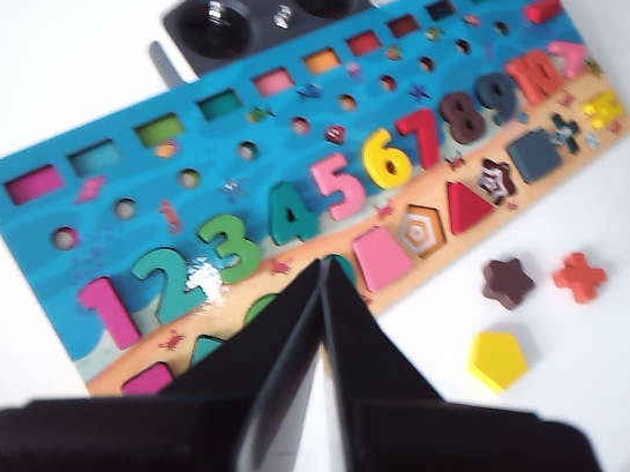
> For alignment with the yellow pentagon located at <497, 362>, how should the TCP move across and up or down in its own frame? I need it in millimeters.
90 millimeters right, then 155 millimeters down
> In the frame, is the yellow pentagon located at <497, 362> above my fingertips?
no
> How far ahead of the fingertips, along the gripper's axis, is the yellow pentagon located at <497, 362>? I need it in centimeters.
13.1 centimeters
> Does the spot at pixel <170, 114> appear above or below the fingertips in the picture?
above
